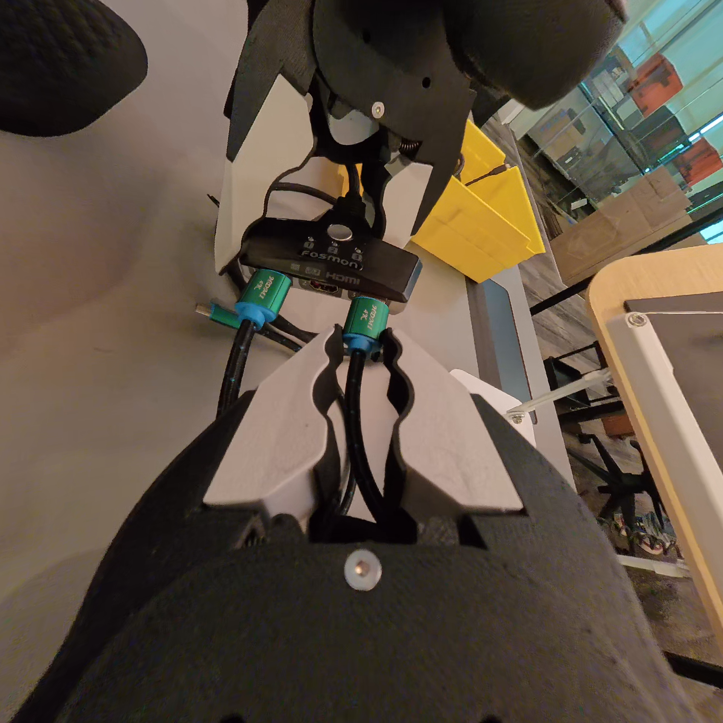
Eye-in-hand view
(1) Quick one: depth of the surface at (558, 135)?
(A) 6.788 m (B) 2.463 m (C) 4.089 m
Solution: (C)
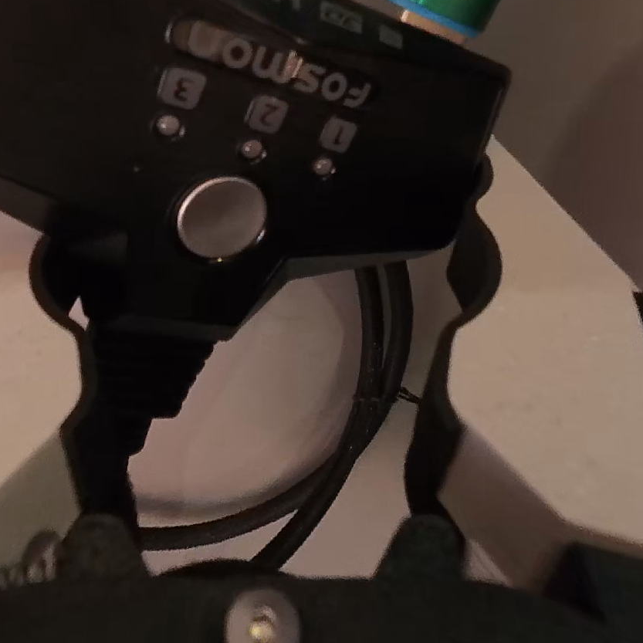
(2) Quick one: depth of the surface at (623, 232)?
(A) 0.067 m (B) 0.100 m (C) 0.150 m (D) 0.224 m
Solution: (D)
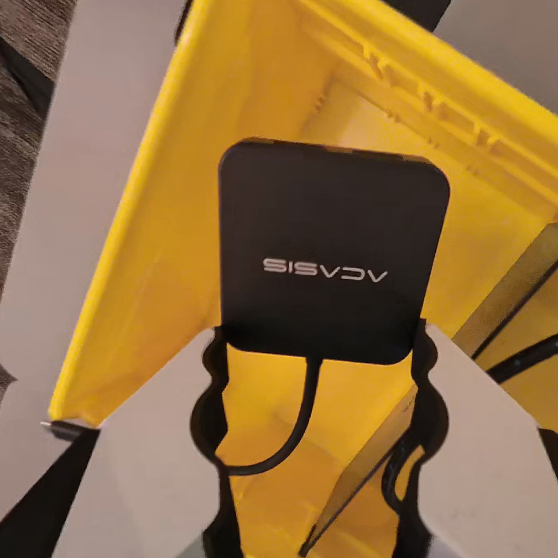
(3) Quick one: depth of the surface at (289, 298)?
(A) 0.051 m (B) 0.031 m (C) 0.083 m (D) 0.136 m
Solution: (D)
